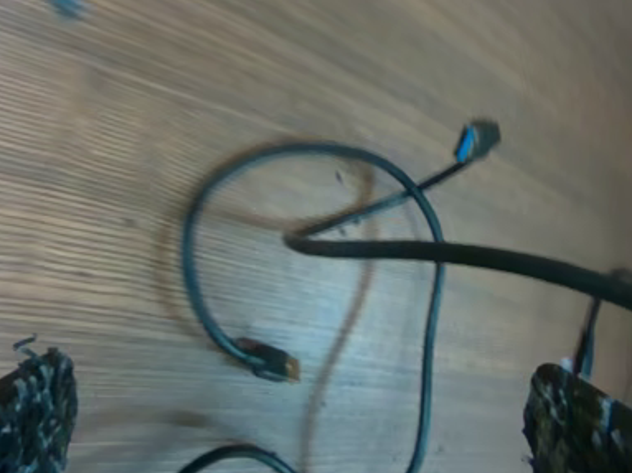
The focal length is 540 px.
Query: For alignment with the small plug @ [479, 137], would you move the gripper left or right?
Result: right
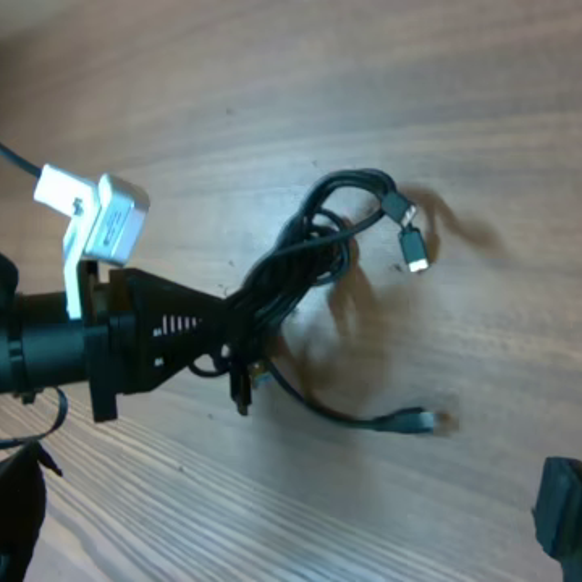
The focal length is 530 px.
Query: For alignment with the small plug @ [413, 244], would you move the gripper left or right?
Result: right
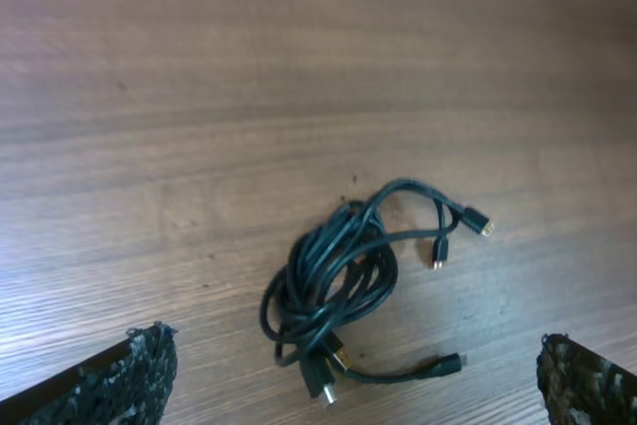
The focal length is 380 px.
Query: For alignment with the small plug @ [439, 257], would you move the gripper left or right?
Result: right
